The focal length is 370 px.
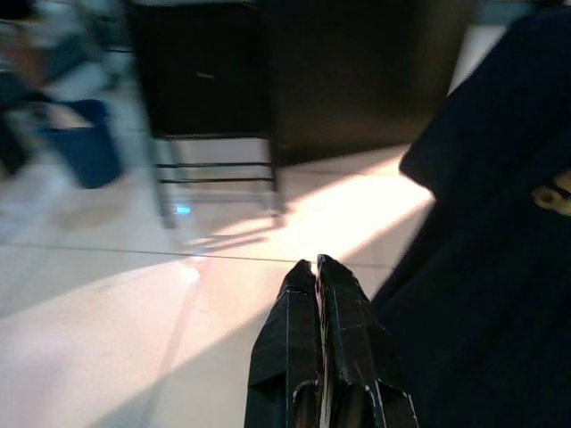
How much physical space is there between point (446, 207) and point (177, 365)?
75.2cm

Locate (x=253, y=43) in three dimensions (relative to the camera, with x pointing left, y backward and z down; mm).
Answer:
(83, -957, -459)

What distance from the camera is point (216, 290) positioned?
3.253 feet

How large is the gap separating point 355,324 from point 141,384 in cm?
91.8

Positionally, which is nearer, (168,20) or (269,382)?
(269,382)

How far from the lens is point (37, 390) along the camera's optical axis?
2.705ft

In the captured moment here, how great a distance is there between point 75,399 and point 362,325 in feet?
3.20

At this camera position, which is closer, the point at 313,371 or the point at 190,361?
the point at 313,371

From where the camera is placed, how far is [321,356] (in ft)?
0.23

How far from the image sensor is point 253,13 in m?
0.92

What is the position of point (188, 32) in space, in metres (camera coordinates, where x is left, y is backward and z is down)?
(0.251, -0.930, -0.475)

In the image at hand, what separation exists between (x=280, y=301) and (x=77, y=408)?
0.95 m

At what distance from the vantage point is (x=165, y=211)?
111.7cm

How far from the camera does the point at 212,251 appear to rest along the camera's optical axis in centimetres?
108.2

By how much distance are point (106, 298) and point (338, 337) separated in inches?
41.39

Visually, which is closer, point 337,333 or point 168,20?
point 337,333

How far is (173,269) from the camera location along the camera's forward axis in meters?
1.04

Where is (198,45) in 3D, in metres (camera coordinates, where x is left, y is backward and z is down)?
(0.229, -0.946, -0.450)

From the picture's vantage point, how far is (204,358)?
0.87 m

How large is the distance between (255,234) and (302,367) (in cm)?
106.4

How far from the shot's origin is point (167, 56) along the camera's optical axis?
3.120 feet
